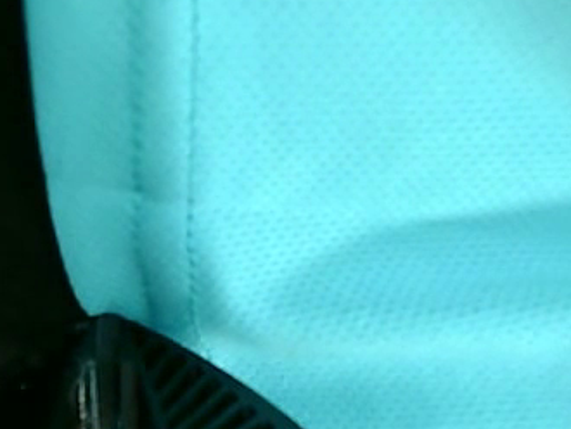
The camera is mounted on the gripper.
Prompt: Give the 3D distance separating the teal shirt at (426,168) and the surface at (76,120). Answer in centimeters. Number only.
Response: 6

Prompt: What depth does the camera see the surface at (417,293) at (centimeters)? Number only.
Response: 14

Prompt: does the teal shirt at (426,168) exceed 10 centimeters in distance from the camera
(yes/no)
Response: yes

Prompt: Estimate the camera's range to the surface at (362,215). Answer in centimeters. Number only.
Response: 14

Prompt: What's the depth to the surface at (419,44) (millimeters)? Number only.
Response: 137

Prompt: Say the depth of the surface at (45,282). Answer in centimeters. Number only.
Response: 13

